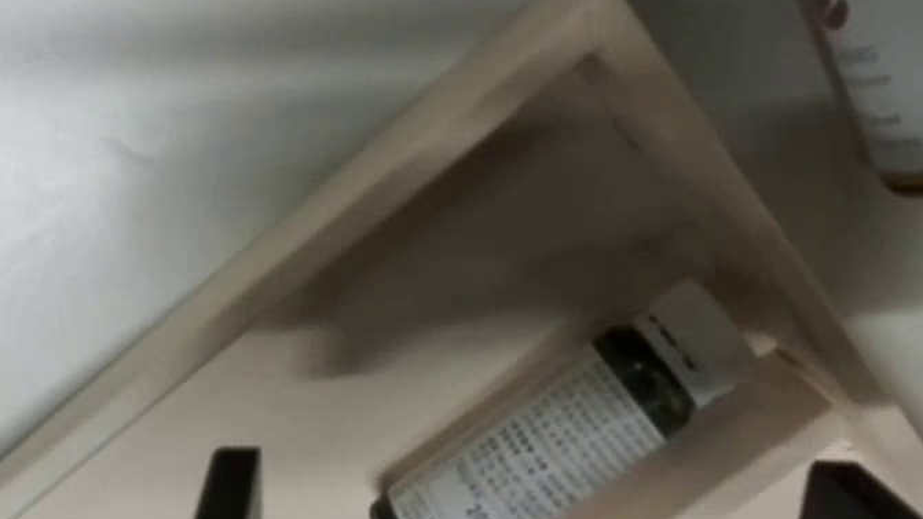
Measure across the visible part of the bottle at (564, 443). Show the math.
True size ≈ 2.3 cm
Edges: (527, 391), (598, 490)
Apparent size = √((598 - 527)² + (490 - 391)²) = 122 px
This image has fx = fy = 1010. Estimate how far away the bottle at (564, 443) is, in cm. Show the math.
Depth = focal length · true size / apparent size = 1010 · 2.3 / 122 = 19.0 cm
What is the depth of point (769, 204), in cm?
19.7
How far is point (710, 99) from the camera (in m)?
0.19
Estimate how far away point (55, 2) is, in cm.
17.1
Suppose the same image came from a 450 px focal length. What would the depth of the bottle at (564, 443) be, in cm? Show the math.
Depth = focal length · true size / apparent size = 450 · 2.3 / 122 = 8.5 cm
